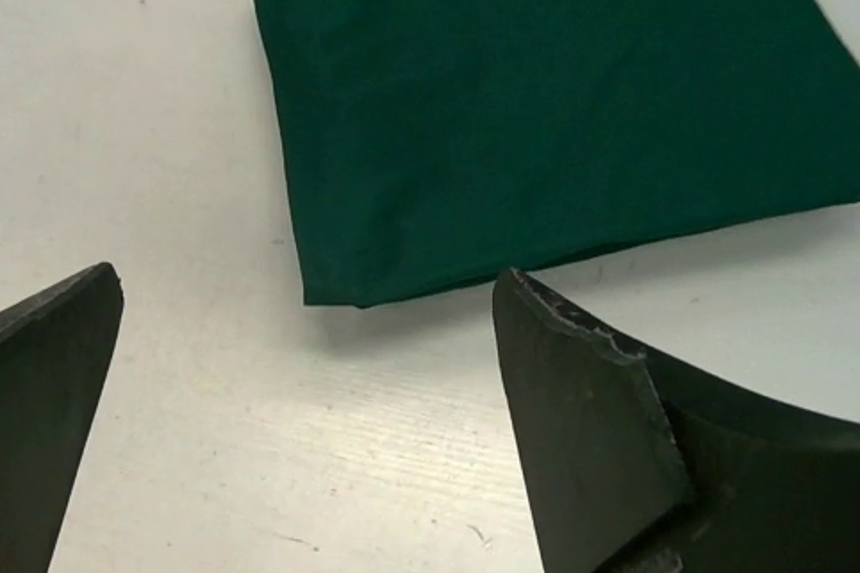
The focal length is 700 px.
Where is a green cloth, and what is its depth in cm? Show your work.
Location: (589, 70)
Endpoints: (281, 132), (823, 16)
Span in the image = sqrt((823 - 281)^2 + (132 - 16)^2) = 554 px
Physical span: about 37.6 cm
Distance = focal length * physical span / span in the image = 700 * 37.6 / 554 = 47.5 cm
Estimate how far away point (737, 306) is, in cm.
46.2
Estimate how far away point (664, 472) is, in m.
0.073
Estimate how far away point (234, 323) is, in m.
0.480
